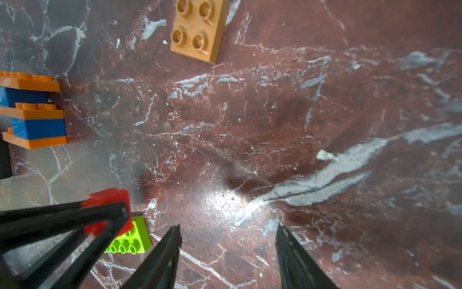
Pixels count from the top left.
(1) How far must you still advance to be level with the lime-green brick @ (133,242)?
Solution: Around 3.9 cm.
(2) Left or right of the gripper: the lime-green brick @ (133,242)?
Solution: Left.
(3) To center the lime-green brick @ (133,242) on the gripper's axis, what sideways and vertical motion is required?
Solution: Left 9.3 cm and down 6.7 cm.
